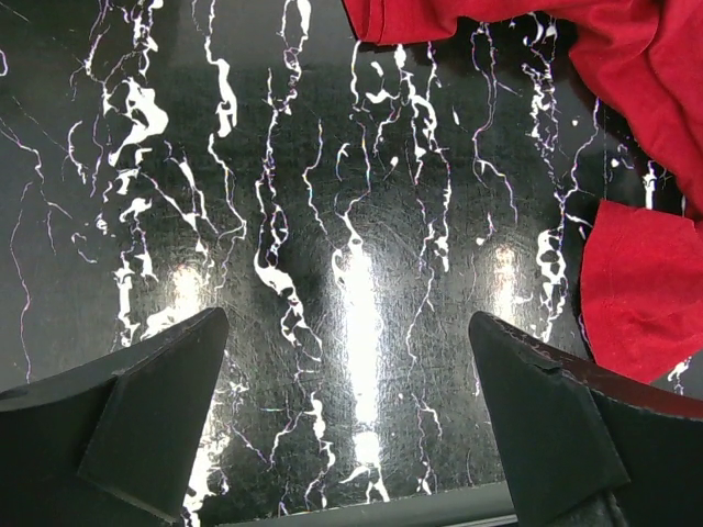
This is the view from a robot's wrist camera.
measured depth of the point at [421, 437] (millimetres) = 328
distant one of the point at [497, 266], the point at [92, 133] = point at [497, 266]
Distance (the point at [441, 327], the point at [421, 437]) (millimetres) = 86
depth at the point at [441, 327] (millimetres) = 327
